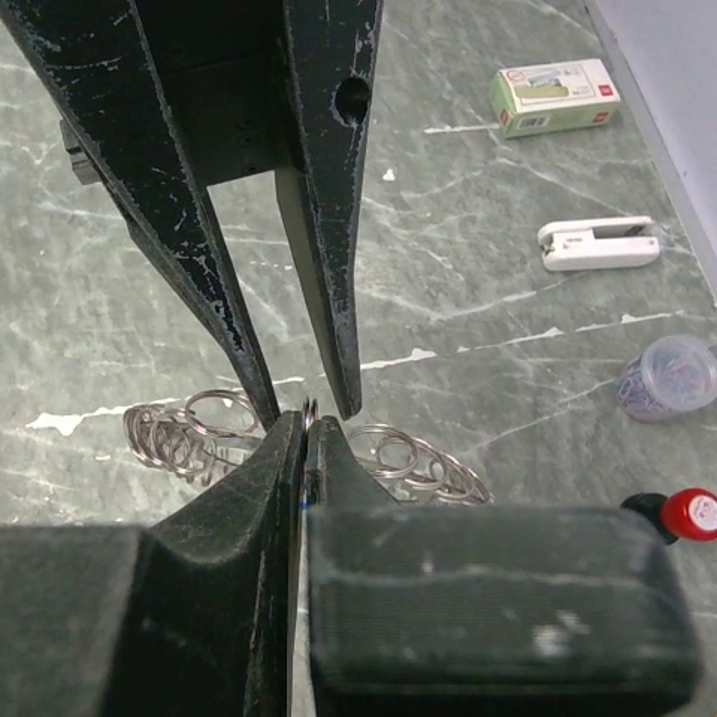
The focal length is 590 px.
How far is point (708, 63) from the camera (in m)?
0.538
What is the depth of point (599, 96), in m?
0.558
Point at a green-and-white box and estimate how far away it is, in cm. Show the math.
Pixel: (563, 96)
Opposite edges: (493, 105), (616, 88)
Size in pixels = sqrt((616 - 493)**2 + (105 - 88)**2) = 124 px
Actual size ~ 11.9 cm
Distance from the camera = focal length * actual size / size in pixels = 590 * 11.9 / 124 = 56.6 cm
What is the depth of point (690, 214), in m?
0.573
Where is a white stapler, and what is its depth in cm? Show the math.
Pixel: (616, 242)
Opposite edges: (541, 247), (656, 240)
Size in pixels = sqrt((656 - 541)**2 + (247 - 240)**2) = 115 px
Actual size ~ 10.1 cm
Distance from the camera = focal length * actual size / size in pixels = 590 * 10.1 / 115 = 51.8 cm
